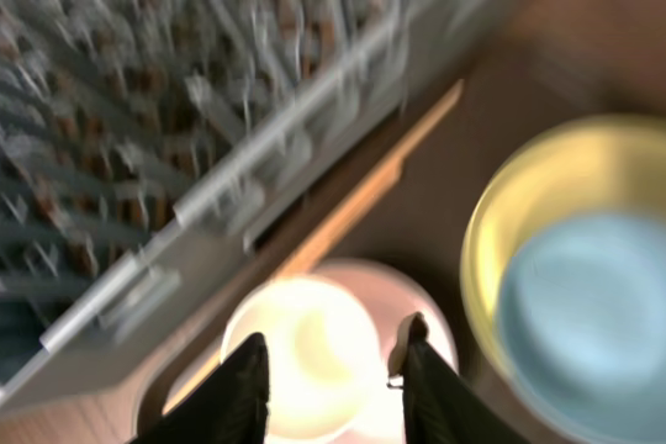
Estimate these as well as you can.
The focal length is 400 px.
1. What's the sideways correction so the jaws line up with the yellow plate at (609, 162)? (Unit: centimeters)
18.0 centimeters to the right.
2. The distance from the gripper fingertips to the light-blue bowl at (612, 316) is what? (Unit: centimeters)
23.1 centimeters.
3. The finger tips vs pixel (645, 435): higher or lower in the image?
Higher.
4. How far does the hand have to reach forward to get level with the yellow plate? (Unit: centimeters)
18.0 centimeters.
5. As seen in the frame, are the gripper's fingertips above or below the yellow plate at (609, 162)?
Below.
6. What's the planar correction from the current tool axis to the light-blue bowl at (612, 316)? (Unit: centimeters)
17.3 centimeters to the right, 8.4 centimeters down.
